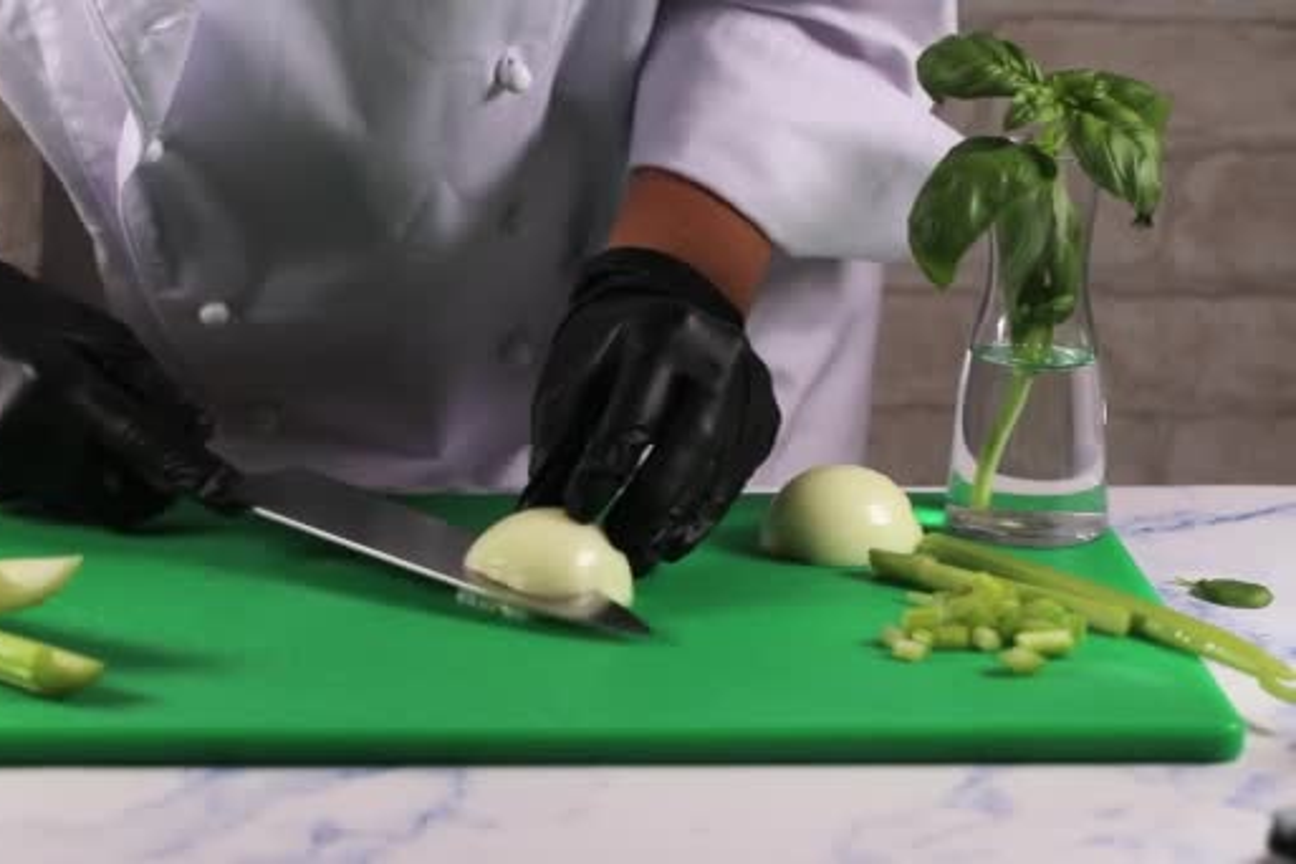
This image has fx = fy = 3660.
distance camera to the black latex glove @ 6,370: 5.0 ft.
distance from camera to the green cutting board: 4.4 ft.
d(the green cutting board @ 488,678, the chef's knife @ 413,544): 0.4 ft.
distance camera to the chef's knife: 4.8 ft.
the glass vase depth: 5.0 ft.
